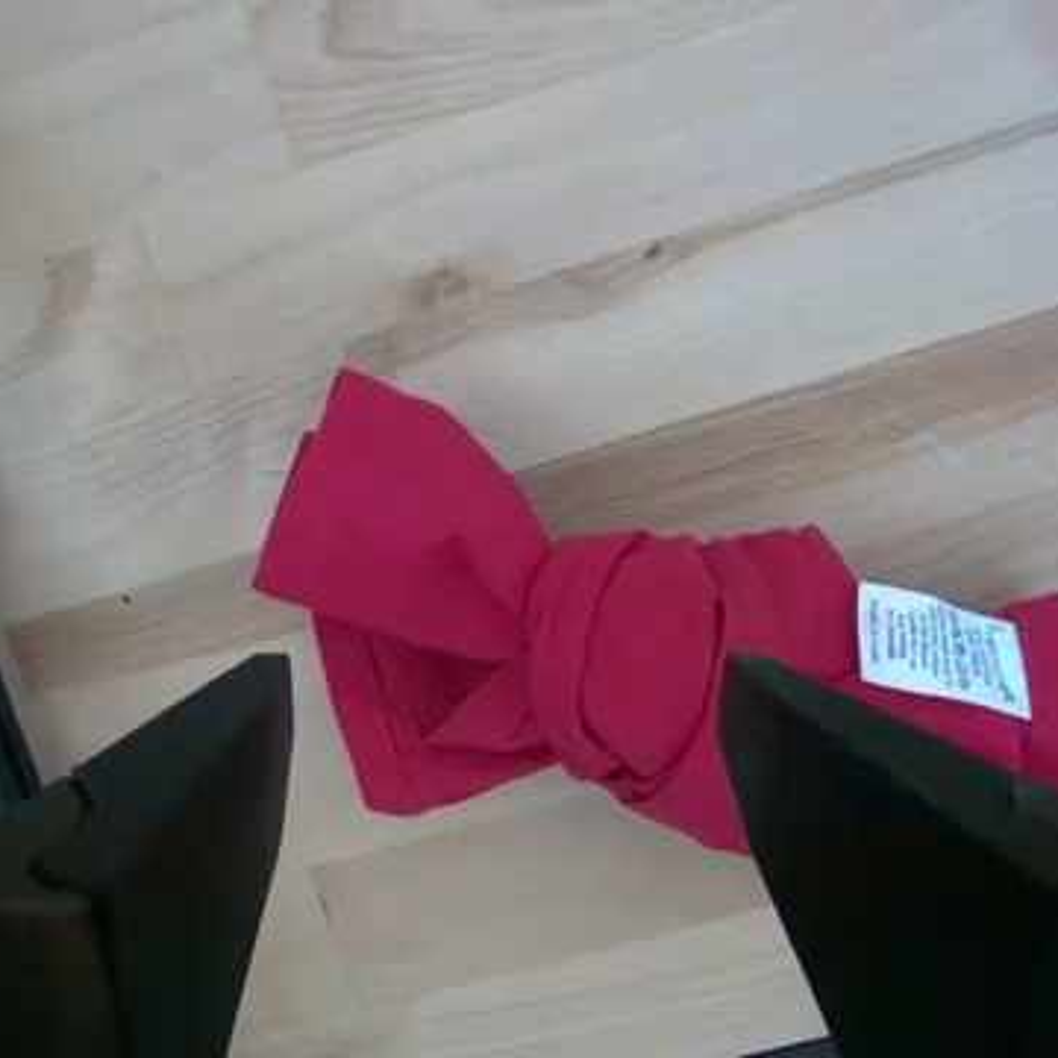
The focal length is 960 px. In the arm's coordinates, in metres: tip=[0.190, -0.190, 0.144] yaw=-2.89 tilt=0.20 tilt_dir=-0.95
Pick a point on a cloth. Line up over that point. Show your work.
Cloth: pixel (624, 648)
Going straight down, the gripper lands at: (510, 539)
Offset right in the image ≈ 0.027 m
Offset up in the image ≈ -0.023 m
Image right, in the arm's axes = (cos(yaw), sin(yaw)) = (cos(-2.89), sin(-2.89)) = (-0.969, -0.249)
Image up, in the arm's axes = (-sin(yaw), cos(yaw)) = (0.249, -0.969)
Move = offset right × image right + offset up × image up = 0.027 × (-0.969, -0.249) + (-0.023) × (0.249, -0.969) = (-0.032, 0.016) m
Target = tip + move = (0.190, -0.190) + (-0.032, 0.016) = (0.158, -0.174) m
Distance to move = √((-0.032)² + 0.016²) = 0.036 m
Lined up before moving (within 0.02 m)? 0.036 ≥ 0.02, so no
